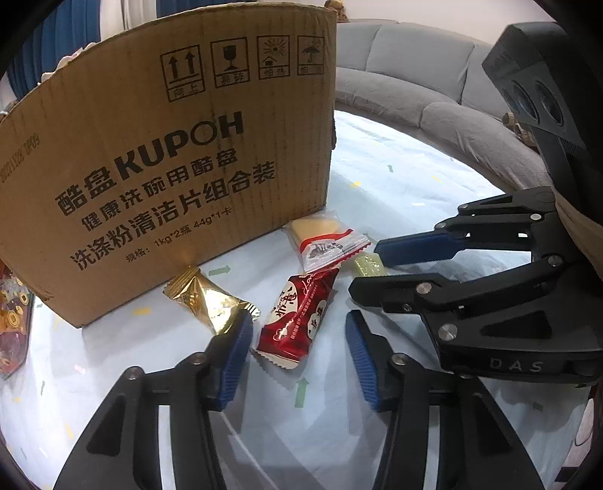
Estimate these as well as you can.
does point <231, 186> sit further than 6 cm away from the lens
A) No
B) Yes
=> B
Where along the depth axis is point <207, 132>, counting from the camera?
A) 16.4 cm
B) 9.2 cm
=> B
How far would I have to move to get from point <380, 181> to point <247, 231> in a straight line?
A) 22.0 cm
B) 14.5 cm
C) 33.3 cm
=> B
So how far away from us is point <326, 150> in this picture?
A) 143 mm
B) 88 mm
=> A
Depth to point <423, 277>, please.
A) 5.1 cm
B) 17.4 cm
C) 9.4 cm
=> C
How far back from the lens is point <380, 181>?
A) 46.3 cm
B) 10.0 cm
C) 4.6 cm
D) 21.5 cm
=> D
